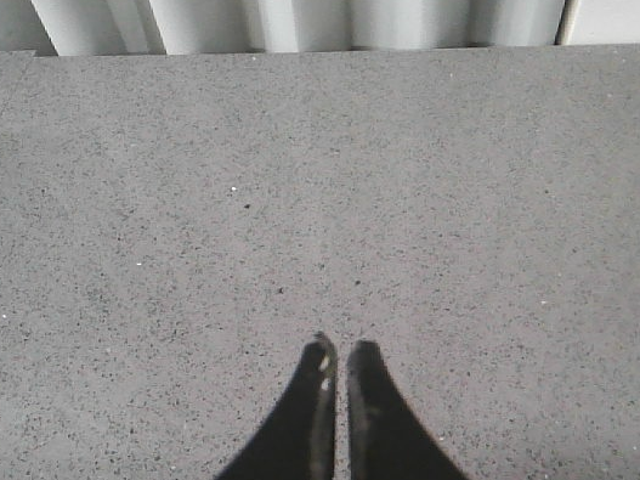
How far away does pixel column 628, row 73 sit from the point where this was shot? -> about 566 millimeters
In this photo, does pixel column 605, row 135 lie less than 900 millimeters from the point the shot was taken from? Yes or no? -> yes
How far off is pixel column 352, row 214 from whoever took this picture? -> about 495 millimeters
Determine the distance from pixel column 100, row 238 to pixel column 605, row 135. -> about 445 millimeters
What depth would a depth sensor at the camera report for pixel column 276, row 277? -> about 465 millimeters
